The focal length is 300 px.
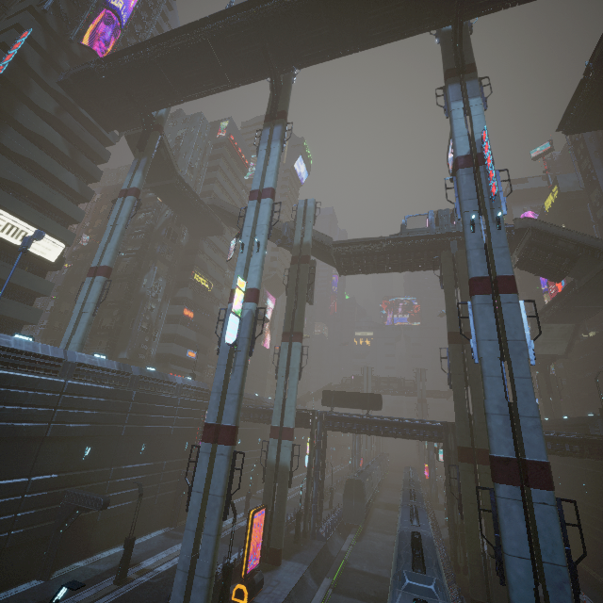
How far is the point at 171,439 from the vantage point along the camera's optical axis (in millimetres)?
30688

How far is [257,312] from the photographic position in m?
20.8

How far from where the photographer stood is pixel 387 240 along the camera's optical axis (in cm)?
3291

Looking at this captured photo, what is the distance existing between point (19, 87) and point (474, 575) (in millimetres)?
55161

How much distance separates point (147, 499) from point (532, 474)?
29835 millimetres

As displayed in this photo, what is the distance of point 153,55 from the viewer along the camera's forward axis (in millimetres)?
28172

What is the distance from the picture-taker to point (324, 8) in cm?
2386

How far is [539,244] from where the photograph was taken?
2866 centimetres

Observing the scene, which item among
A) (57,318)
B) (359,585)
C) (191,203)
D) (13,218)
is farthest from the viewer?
(57,318)

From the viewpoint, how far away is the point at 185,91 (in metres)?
31.2

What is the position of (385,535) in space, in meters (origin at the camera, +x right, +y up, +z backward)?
(10.25, -28.47, -36.66)

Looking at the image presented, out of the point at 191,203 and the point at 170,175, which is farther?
the point at 191,203

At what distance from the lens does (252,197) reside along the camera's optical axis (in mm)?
24703

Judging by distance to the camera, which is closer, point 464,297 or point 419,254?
point 464,297

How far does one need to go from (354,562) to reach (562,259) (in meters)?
34.4

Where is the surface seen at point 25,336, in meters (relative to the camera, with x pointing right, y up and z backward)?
(-18.91, -2.42, -20.69)

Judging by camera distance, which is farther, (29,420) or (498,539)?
(29,420)

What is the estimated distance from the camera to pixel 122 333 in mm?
40062

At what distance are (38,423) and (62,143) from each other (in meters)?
29.3

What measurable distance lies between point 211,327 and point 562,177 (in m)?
69.2

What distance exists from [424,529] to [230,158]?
64312 millimetres

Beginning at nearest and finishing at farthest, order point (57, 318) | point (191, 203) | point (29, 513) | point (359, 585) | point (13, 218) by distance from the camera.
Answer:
1. point (29, 513)
2. point (359, 585)
3. point (13, 218)
4. point (191, 203)
5. point (57, 318)

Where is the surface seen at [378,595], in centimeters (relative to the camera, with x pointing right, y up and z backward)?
(593, -2274, -2328)
